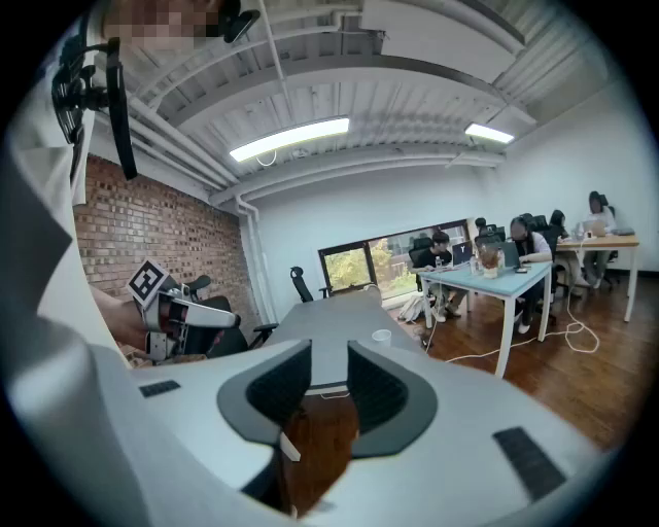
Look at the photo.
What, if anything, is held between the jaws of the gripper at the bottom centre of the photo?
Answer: The gripper's jaws are open and hold nothing.
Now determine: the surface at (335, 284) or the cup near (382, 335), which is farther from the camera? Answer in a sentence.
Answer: The more distant is the surface at (335, 284).
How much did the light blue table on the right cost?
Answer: The price of the table cannot be determined from the photo.
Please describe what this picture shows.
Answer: The picture is a wide-angle view of an office with a wooden floor, a brick wall on the left and a white ceiling with exposed pipes, where several people sit at tables on the right while a dark two-jawed gripper appears in the foreground near grey tables.
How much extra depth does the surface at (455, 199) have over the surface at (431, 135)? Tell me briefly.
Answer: Around 0.66 m, I think.
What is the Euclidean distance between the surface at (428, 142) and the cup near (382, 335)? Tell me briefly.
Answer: Somewhere around 3.79 m.
